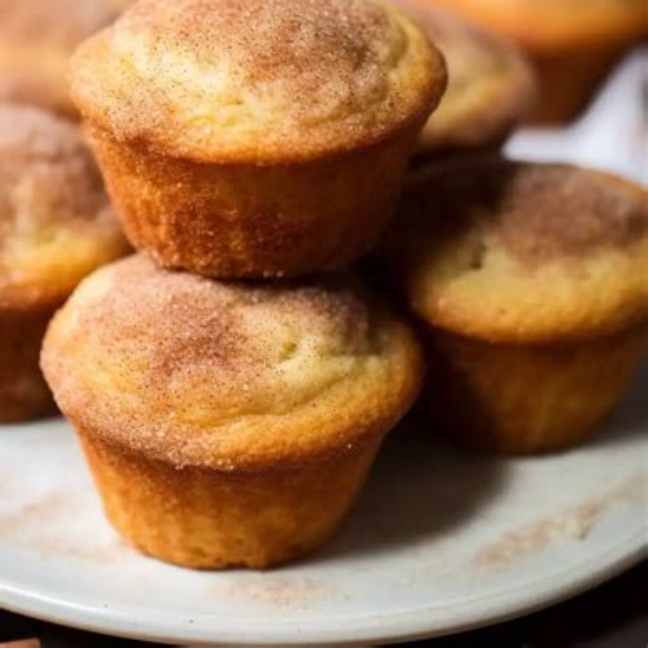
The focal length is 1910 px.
pixel column 187, row 398 distance to camera: 34.0 cm
measured depth of the muffin located at column 227, row 405: 33.9 cm
closer: the blurred muffin in background located at column 17, row 36 or pixel column 249, row 331: pixel column 249, row 331
pixel column 187, row 440 observed depth: 33.8 cm
distance camera to pixel column 474, row 403: 38.4 cm
the blurred muffin in background located at column 17, row 36 distance from the muffin located at column 227, row 405: 16.3 cm
